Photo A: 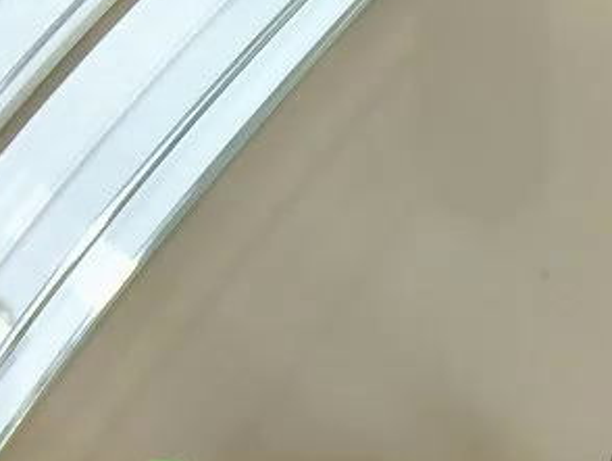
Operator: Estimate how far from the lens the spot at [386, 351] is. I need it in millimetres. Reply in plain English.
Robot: It's roughly 254 mm from the lens.
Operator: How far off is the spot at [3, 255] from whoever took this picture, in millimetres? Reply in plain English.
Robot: 248 mm or so.
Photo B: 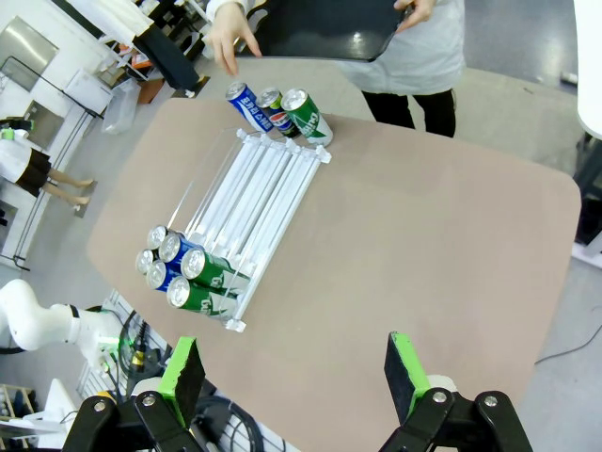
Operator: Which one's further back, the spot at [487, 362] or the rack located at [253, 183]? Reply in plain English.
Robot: It's the rack located at [253, 183].
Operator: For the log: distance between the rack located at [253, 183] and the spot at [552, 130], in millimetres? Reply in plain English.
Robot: Looks like 1471 mm.
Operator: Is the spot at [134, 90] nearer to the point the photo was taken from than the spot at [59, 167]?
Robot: Yes.
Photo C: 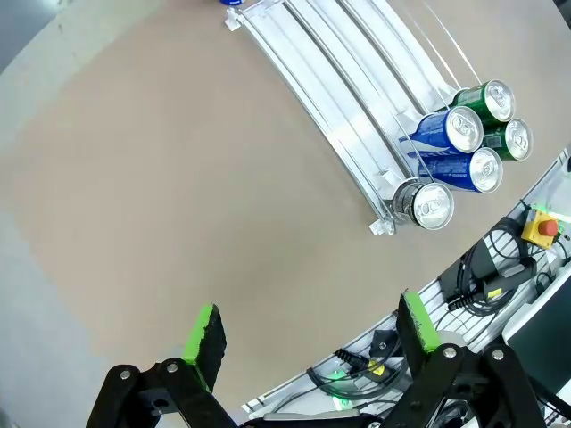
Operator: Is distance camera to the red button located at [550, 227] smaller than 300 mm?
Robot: No.
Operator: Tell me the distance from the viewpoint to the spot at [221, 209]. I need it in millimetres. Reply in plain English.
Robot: The spot at [221, 209] sits about 441 mm away.
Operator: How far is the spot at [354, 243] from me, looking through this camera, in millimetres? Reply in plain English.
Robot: Approximately 460 mm.
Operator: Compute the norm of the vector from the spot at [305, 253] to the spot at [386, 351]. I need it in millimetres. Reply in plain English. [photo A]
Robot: About 43 mm.
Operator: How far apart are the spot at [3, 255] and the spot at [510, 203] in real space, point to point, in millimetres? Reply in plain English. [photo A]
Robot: Best guess: 180 mm.
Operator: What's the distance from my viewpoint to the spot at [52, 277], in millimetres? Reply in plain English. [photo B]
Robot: I'd estimate 2836 mm.
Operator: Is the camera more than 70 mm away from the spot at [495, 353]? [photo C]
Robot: Yes.
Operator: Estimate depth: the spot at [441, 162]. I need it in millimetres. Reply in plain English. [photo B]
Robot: Somewhere near 553 mm.
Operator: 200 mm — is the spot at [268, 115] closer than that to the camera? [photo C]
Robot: No.
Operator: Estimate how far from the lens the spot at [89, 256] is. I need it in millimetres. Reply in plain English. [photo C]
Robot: Approximately 436 mm.
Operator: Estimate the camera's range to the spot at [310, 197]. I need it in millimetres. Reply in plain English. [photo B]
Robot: Roughly 648 mm from the viewpoint.
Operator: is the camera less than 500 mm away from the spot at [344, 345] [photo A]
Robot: Yes.
